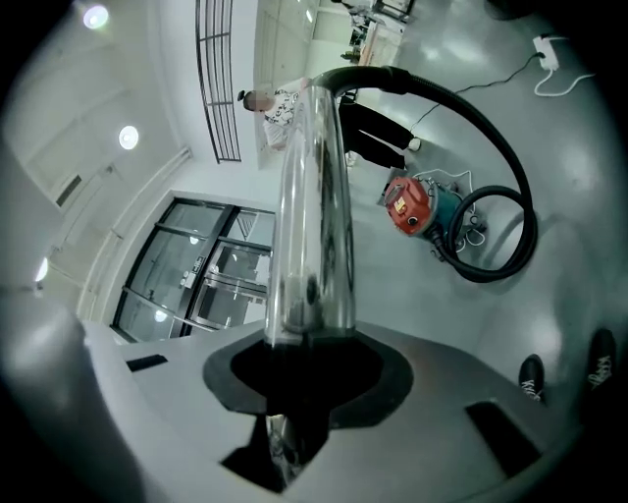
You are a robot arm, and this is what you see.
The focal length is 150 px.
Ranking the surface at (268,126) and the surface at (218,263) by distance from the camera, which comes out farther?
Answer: The surface at (218,263).
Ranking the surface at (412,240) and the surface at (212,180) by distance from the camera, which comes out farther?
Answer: The surface at (212,180).
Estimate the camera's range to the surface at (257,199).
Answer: The depth is 312 cm.
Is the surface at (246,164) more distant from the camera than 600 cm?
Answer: no
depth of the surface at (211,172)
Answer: 337 cm from the camera.
